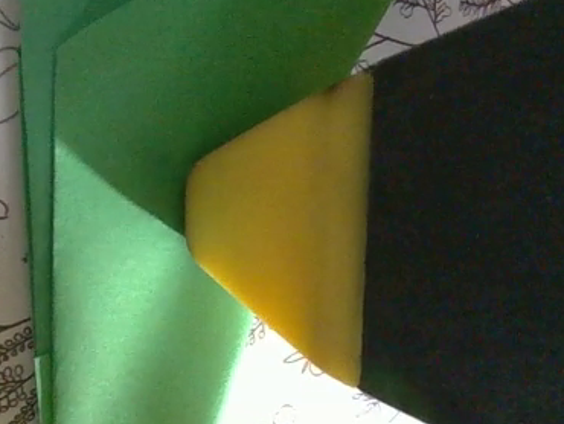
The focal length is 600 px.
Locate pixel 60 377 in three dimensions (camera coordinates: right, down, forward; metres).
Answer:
(-0.033, 0.025, 0.084)

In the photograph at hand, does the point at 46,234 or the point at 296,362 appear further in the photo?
the point at 296,362

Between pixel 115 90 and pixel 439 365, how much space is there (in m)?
0.057

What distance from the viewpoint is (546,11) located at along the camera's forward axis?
60mm

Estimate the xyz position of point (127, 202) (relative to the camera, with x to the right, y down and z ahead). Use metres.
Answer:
(-0.023, -0.002, 0.088)

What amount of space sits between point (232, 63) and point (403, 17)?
4.9cm

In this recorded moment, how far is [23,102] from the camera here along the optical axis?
0.078 m

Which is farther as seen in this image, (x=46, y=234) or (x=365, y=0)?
(x=365, y=0)

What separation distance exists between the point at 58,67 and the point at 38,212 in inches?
0.80

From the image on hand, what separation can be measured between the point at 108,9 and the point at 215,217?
33 mm

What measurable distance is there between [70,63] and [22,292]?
33 millimetres

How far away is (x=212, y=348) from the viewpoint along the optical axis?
0.333 feet

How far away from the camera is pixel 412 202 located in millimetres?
63

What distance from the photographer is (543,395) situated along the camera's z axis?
0.197 ft

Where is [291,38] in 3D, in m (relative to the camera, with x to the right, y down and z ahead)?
(0.001, -0.028, 0.100)

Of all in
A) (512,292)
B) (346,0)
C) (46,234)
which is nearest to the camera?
(512,292)

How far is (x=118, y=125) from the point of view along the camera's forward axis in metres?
0.086

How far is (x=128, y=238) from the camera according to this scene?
0.291 ft

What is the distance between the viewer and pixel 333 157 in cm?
6.7

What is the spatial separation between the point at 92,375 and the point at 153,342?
0.011 m

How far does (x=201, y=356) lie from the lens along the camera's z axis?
0.100 meters

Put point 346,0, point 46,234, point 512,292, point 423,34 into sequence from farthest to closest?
point 423,34
point 346,0
point 46,234
point 512,292
